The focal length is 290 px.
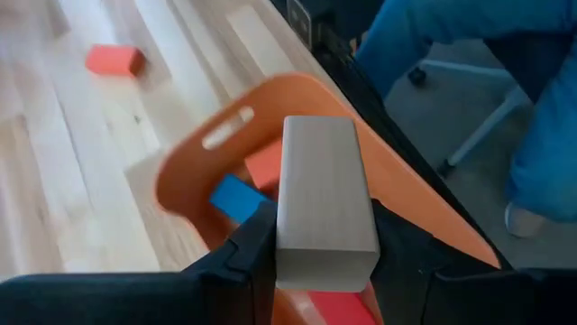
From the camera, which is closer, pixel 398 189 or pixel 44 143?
pixel 398 189

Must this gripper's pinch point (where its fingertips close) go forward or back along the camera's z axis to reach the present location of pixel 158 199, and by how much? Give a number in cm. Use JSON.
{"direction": "forward", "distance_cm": 9.1}

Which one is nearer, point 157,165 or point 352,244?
point 352,244

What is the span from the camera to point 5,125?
13.50 inches

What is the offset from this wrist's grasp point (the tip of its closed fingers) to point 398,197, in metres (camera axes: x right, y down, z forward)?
(0.066, 0.004, 0.098)

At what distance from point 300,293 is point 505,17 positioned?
23.85 inches

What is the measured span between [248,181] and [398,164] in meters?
0.139

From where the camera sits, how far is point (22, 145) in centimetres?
33.0

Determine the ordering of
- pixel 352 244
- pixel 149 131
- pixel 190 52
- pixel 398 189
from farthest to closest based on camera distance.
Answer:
pixel 190 52 → pixel 149 131 → pixel 398 189 → pixel 352 244

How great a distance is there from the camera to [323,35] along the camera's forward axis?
27.3cm

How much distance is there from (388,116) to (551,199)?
38.9 cm

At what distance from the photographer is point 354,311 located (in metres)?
0.201

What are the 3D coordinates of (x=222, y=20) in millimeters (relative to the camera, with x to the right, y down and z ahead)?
(-81, -171, 342)

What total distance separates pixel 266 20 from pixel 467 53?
1.075m

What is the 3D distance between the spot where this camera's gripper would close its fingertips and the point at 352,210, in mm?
24

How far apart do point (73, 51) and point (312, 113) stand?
333 millimetres

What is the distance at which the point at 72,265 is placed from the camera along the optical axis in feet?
0.913

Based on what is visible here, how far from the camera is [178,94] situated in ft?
1.048

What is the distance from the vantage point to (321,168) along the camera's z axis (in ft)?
0.328

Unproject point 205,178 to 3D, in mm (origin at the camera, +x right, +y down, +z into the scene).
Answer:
(-71, 11, 240)

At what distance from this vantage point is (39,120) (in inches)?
13.31

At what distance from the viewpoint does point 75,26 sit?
376mm

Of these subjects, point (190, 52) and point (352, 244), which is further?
point (190, 52)

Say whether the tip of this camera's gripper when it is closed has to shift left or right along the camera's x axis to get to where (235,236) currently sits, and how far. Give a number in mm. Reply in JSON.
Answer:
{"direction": "left", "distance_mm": 24}

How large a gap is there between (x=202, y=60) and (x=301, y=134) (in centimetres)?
26.4

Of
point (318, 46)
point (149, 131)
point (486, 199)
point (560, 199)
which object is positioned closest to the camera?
point (318, 46)

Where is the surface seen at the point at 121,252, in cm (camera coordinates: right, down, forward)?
(-16.1, 8.2, 27.5)
